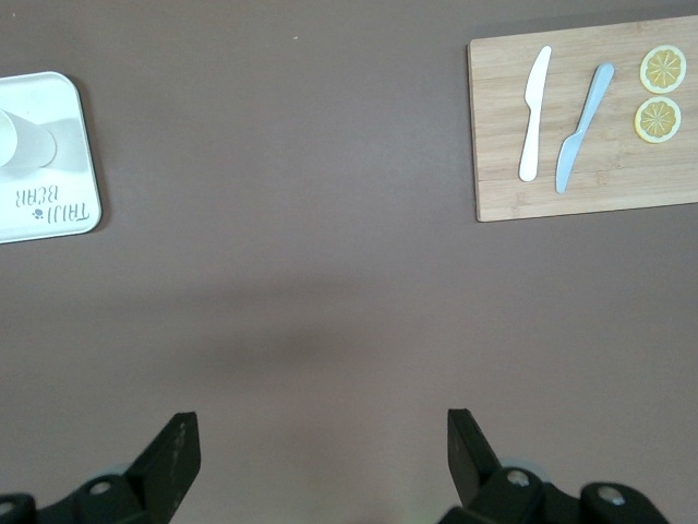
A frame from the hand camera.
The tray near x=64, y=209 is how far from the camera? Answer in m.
0.599 meters.
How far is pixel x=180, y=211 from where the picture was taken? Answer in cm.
59.9 centimeters.
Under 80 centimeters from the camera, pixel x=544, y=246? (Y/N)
Y.
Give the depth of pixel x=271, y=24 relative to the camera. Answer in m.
0.566 meters.
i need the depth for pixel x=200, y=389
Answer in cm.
63.2 centimeters.
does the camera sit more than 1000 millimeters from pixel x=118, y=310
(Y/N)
N.
